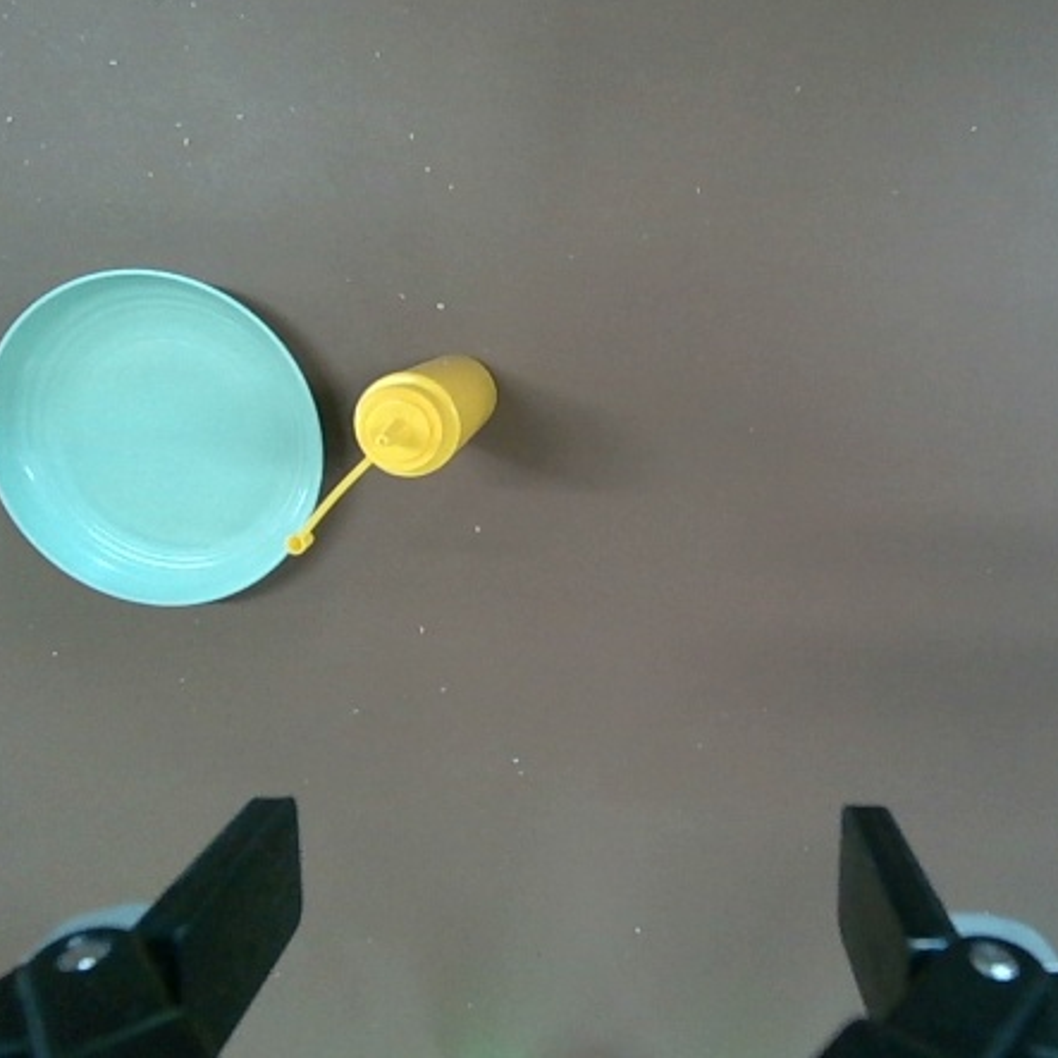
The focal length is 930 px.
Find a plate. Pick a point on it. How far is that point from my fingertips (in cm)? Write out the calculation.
Where the fingertips would meet: pixel (577, 825), depth ≈ 16.4 cm
Plate: pixel (146, 411), depth ≈ 55.0 cm
Ahead = object depth - fingertip depth = 55.0 - 16.4 = 38.6 cm
Right of the fingertips ≈ -28.4 cm
Down from the fingertips ≈ -10.6 cm
Straight-line distance = sqrt(ahead^2 + right^2 + down^2) = sqrt(38.6^2 + (-28.4)^2 + (-10.6)^2) = 49.1 cm
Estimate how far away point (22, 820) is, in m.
0.614
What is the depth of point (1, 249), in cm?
53.5
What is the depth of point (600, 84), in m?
0.518
